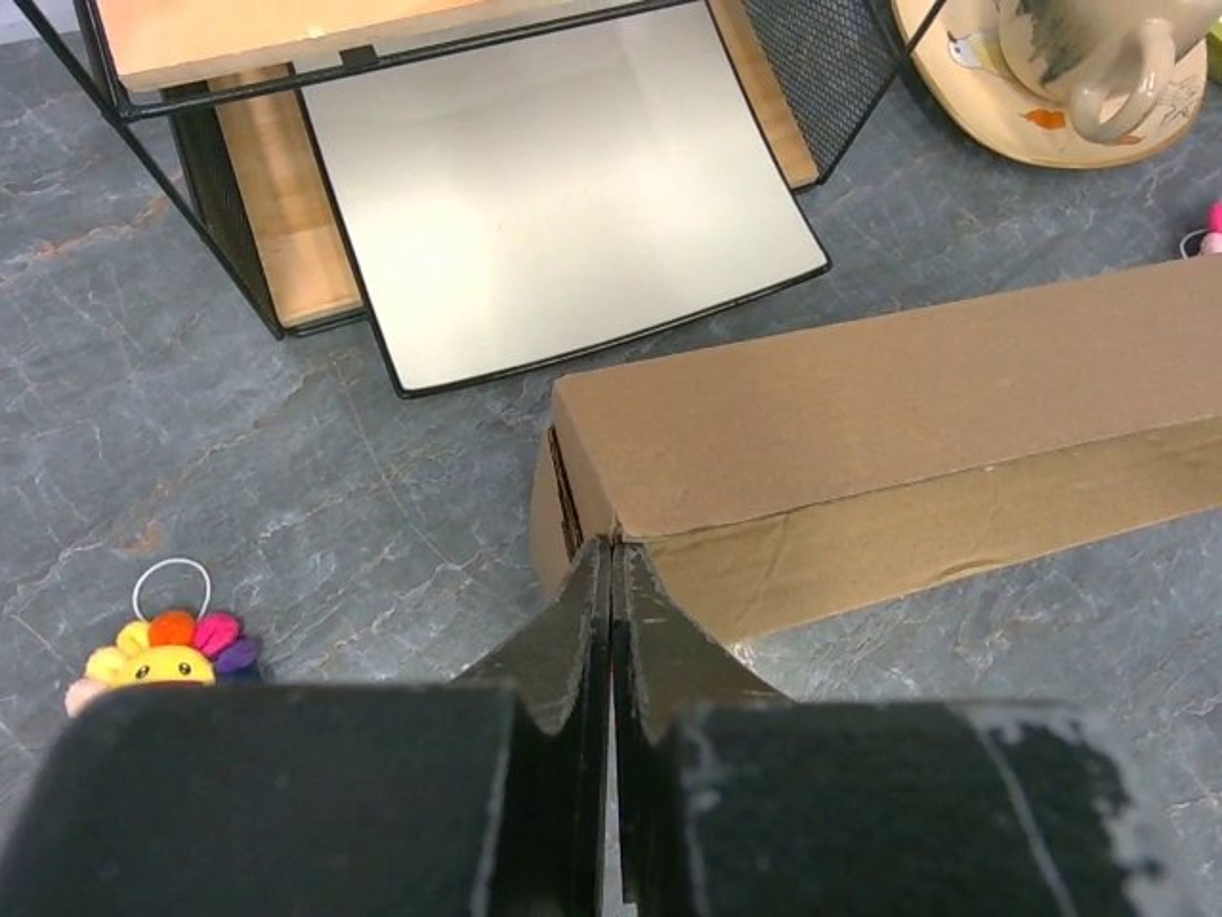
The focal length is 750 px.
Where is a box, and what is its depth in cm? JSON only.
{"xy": [808, 476], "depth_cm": 16.1}
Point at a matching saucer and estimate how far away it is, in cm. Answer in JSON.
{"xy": [1020, 125], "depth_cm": 43.2}
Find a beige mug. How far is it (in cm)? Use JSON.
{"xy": [1079, 52], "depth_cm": 38.4}
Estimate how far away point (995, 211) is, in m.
0.429
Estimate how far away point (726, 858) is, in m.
0.030
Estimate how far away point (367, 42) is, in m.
0.216
